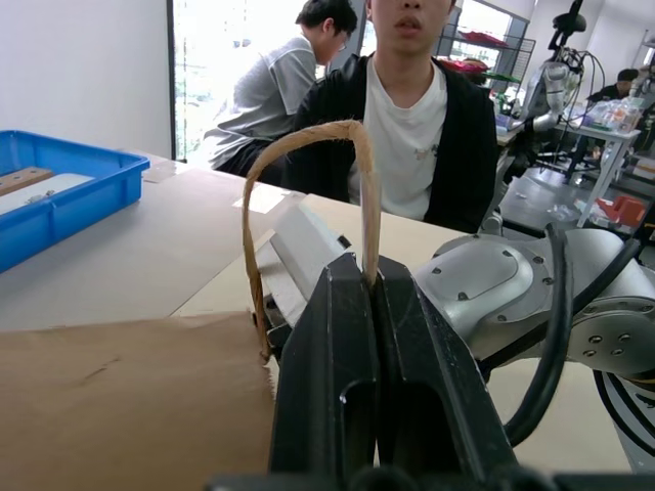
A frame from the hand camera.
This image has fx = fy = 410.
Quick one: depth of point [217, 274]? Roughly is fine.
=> 45 cm
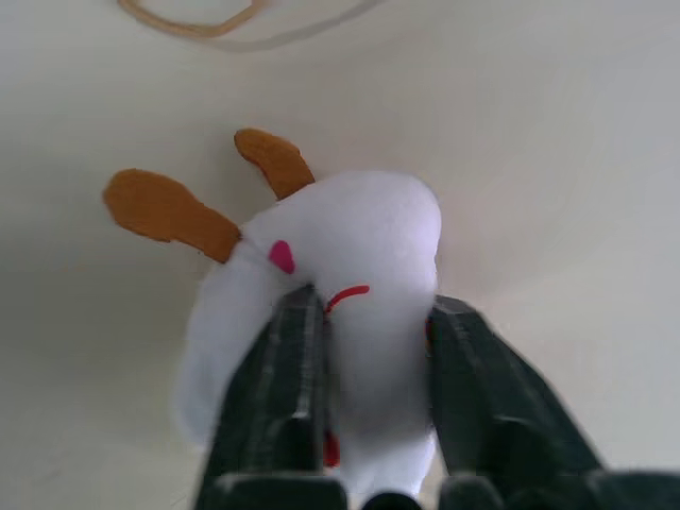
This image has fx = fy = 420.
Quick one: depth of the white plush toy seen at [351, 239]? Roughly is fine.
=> 9 cm
